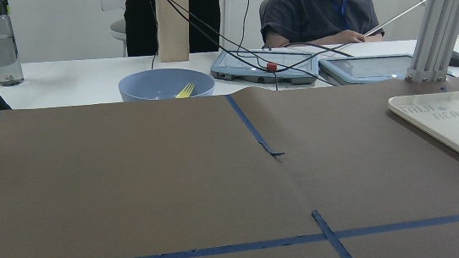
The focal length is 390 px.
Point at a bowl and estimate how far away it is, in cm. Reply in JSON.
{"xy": [160, 83], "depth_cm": 87.3}
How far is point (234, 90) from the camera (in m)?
1.04
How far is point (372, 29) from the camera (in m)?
1.69
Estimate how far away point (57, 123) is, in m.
0.62
